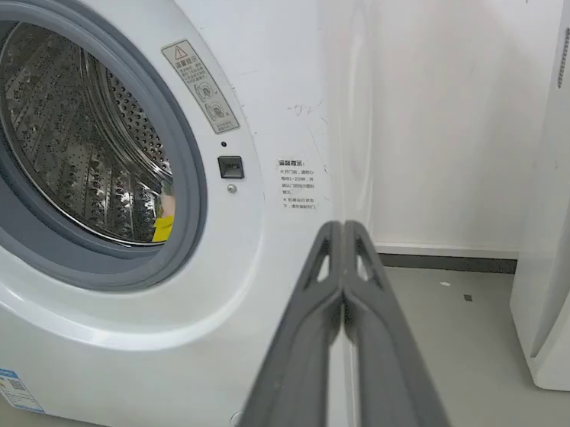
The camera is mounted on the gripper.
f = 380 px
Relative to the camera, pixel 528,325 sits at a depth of 612mm.
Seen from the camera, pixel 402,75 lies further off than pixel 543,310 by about 193mm.
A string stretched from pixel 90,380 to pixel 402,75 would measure 762mm.
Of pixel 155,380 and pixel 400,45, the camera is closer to pixel 155,380.
